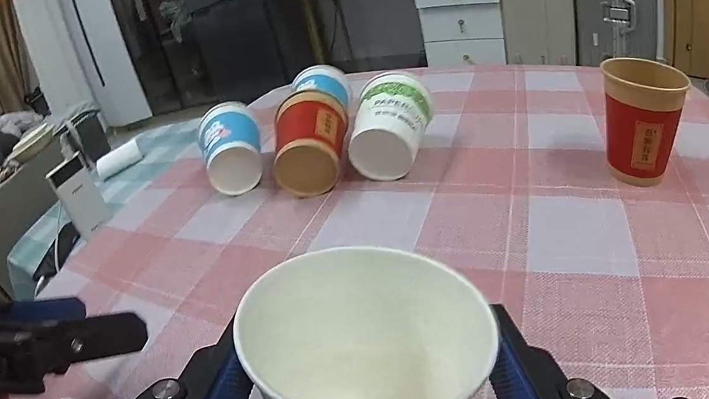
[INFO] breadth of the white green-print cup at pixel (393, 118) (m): 0.058
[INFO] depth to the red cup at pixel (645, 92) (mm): 204
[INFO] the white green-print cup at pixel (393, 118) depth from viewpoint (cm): 30.5
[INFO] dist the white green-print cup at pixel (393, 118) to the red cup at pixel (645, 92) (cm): 19.6
